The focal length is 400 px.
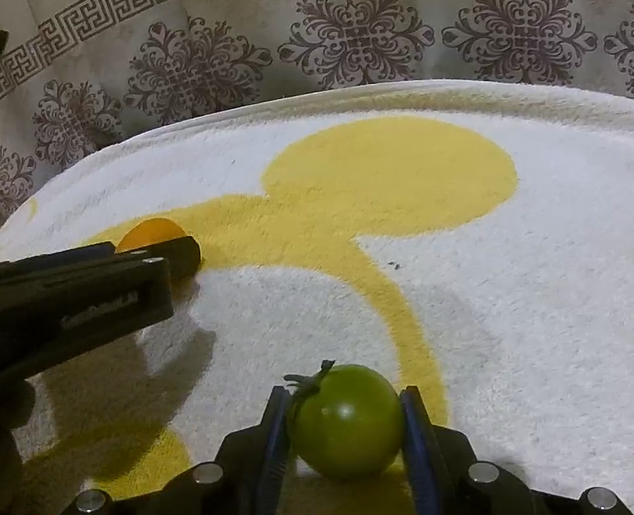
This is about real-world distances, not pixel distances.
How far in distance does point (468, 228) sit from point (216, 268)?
12.1 centimetres

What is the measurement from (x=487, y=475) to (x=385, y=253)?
0.365ft

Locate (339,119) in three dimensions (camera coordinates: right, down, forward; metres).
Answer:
(0.016, -0.105, 0.289)

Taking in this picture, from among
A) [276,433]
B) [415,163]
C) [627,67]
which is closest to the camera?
[276,433]

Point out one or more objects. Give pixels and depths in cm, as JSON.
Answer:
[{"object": "green tomato", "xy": [349, 428], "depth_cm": 9.6}, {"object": "orange tomato", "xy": [145, 232], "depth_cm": 18.2}]

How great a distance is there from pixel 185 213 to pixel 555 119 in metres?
0.251

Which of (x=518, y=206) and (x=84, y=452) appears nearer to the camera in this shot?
(x=84, y=452)

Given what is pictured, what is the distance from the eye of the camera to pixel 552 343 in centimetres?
12.0

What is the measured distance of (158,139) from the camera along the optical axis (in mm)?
339

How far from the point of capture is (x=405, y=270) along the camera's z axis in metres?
0.160

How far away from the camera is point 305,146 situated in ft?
0.876

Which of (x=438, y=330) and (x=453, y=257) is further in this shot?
(x=453, y=257)

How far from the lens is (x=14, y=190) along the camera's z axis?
0.385 meters

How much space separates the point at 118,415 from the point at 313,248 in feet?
0.379

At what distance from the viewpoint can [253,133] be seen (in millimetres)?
303

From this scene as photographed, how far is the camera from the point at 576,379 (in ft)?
0.353

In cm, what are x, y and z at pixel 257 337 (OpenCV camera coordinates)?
(-2.4, 3.2, 15.6)

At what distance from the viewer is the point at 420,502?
0.079 meters
